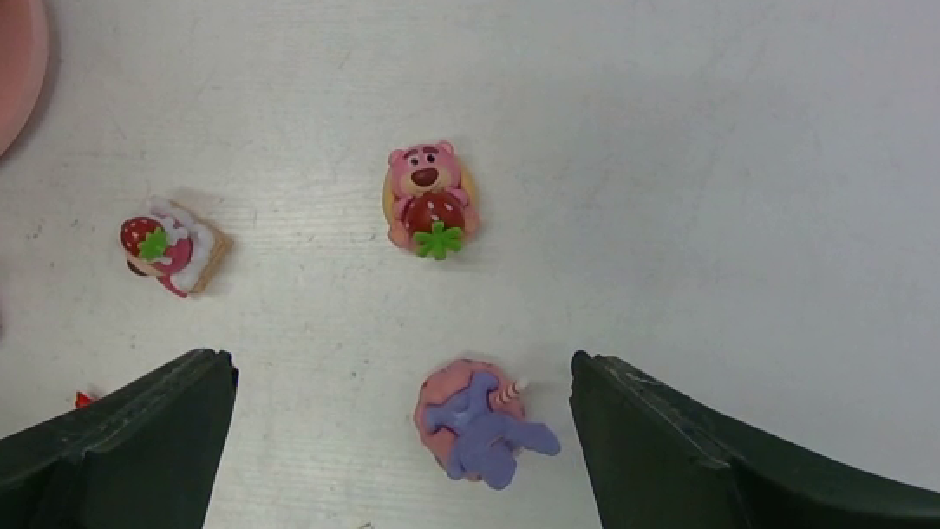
right or left: the strawberry cake toy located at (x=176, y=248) position relative to gripper in the photo?
left
With a forward move of 0.09 m, do the fingertips end up short of where they'd be level with the strawberry cake toy?
yes
